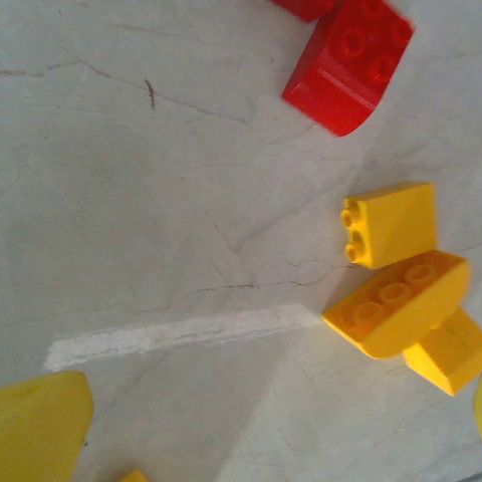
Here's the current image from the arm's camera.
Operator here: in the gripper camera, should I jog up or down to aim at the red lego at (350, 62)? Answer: up
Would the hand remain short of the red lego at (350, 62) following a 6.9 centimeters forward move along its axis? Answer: yes
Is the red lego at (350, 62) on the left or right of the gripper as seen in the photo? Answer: right
